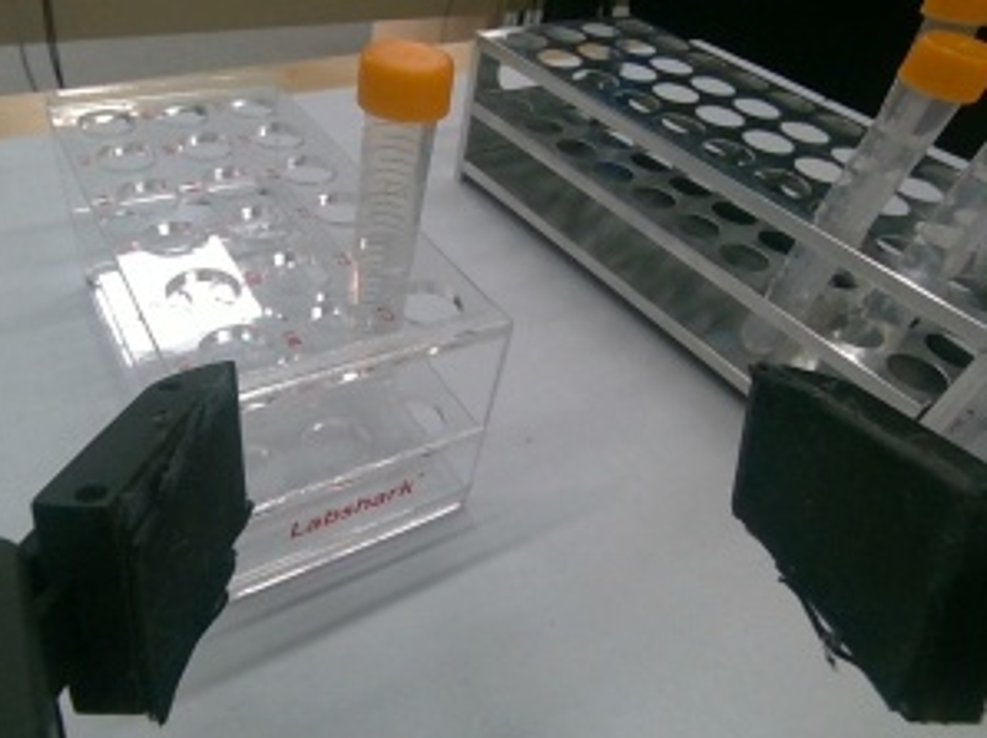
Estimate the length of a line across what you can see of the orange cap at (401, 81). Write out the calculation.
Physical size ~ 2.0 cm
Edge pixels: (359, 81), (452, 81)
Size in pixels = 452 - 359 = 93 px
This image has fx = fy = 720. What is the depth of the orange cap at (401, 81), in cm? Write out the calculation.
Depth = focal length * physical size / size in pixels = 720 * 2.0 / 93 = 15.5 cm
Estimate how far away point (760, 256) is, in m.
0.26
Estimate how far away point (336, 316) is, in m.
0.17
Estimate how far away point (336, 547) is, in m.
0.20
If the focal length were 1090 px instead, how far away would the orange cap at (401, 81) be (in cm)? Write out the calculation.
Depth = focal length * physical size / size in pixels = 1090 * 2.0 / 93 = 23.4 cm
